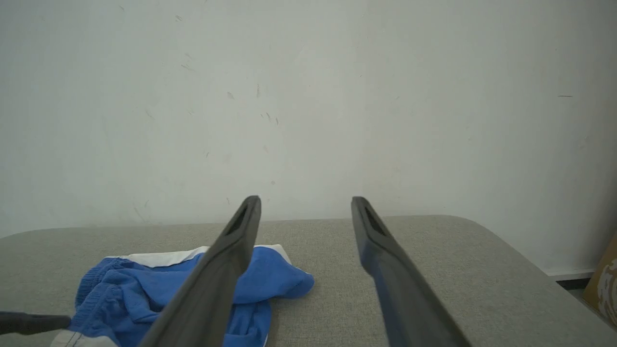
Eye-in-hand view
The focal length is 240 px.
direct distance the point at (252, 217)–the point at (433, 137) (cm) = 54.5
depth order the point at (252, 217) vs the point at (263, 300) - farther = point at (263, 300)
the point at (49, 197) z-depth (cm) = 63.4
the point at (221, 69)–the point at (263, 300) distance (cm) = 44.9
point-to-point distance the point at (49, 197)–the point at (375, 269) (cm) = 92.5
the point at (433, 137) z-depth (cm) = 53.3
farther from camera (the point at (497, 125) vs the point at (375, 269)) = point at (497, 125)
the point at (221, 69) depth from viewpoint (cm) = 49.7
